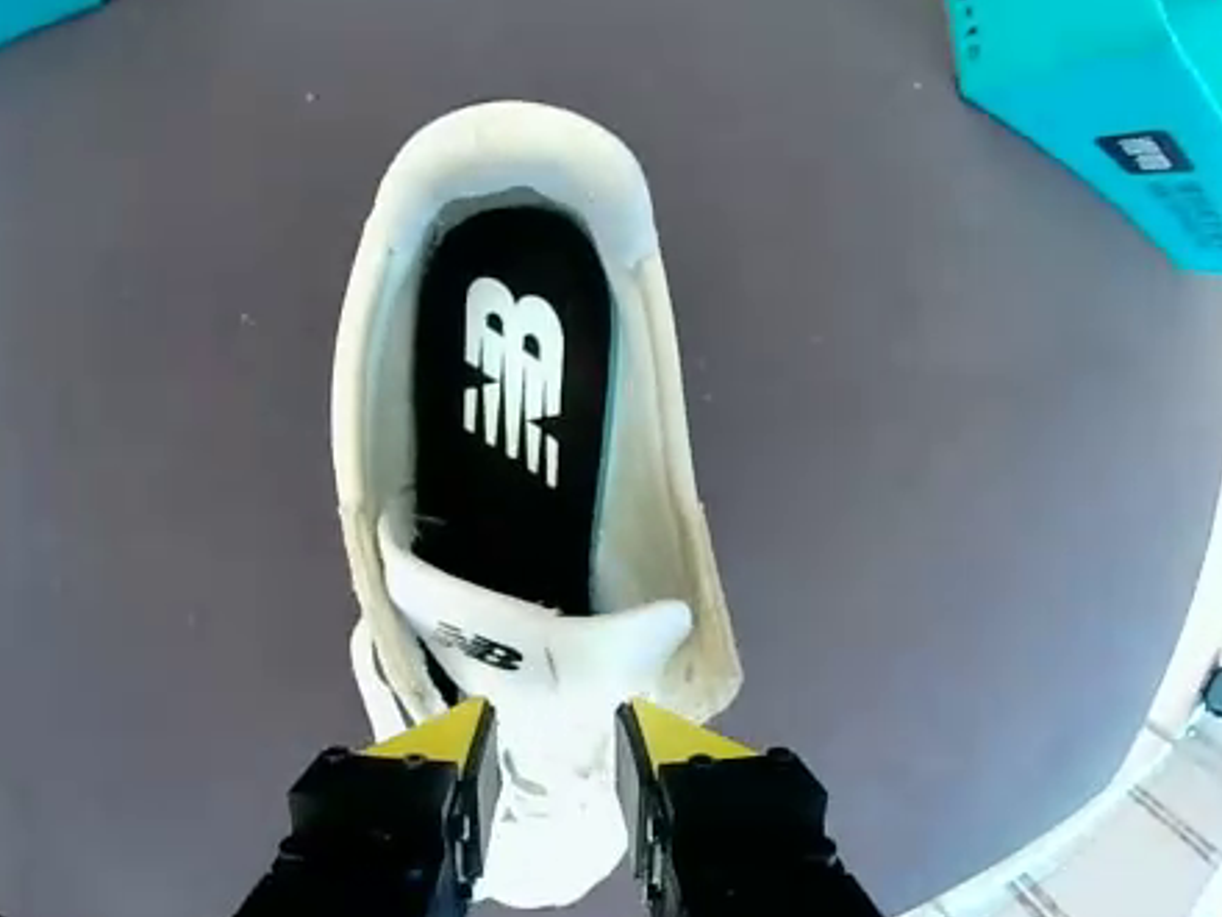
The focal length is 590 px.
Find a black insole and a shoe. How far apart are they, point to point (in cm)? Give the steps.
Black insole: pixel (512, 295), depth ≈ 15.7 cm
Shoe: pixel (526, 526), depth ≈ 17.7 cm
Offset in the image plane ≈ 6.5 cm
Depth offset = 17.7 - 15.7 = 2.0 cm
Straight-line distance = √(offset in the image plane² + depth offset²) = √(6.5² + 2.0²) = 6.8 cm
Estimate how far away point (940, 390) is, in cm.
23.7
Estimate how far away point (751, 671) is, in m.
0.26
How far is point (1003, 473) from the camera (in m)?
0.26
